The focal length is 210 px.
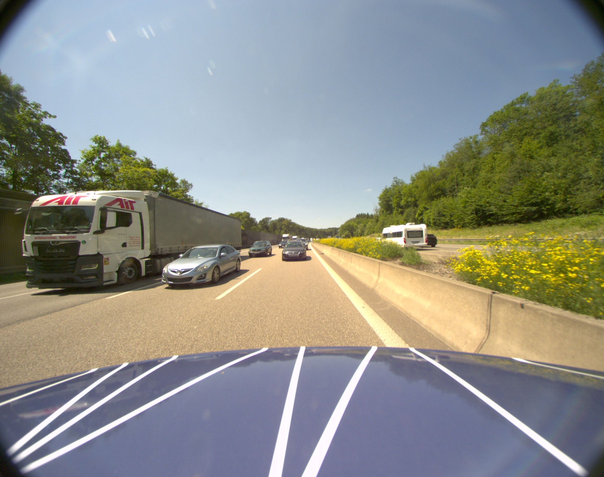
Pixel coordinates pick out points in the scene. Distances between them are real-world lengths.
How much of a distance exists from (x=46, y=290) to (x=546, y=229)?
1511 inches

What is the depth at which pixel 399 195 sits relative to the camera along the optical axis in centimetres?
6819

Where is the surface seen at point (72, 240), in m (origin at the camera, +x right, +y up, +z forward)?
(-7.65, 0.02, 7.04)

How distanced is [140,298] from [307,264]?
8798 mm

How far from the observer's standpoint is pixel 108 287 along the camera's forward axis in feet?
24.8

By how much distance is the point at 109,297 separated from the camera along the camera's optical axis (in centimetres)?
704

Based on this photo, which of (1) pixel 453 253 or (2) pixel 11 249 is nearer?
(2) pixel 11 249

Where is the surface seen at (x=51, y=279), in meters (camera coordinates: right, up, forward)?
(-8.31, -1.28, 7.00)

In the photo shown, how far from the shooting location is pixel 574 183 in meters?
24.1

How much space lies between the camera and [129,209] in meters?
8.64

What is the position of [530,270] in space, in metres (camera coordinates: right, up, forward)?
(2.72, -0.36, 2.54)

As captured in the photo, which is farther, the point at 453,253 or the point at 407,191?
the point at 407,191

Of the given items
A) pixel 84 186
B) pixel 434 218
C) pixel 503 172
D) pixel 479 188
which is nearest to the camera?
pixel 84 186

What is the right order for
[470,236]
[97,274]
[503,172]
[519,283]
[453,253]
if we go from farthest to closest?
[503,172]
[470,236]
[453,253]
[97,274]
[519,283]

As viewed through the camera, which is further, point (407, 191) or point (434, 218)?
point (407, 191)

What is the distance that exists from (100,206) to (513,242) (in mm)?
33098

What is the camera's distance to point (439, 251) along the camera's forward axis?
1867 centimetres

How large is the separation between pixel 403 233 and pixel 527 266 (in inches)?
738

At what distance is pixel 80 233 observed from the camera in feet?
23.2

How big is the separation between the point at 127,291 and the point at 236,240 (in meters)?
13.7

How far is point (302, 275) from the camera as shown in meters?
9.79

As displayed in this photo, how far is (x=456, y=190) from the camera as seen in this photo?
50907mm

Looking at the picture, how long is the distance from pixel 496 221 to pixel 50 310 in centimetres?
4460
